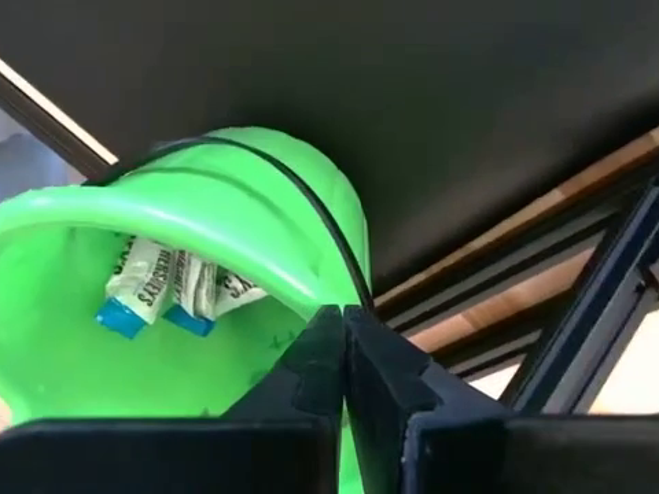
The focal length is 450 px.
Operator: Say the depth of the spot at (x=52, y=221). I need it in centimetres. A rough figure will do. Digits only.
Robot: 11
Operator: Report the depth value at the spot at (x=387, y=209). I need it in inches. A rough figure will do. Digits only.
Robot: 10
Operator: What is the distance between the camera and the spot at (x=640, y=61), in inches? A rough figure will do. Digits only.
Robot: 7
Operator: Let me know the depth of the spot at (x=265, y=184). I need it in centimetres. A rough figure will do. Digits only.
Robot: 16
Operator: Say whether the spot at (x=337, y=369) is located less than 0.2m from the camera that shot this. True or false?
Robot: True
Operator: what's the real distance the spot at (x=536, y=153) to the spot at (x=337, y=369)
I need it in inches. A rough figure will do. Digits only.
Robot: 7
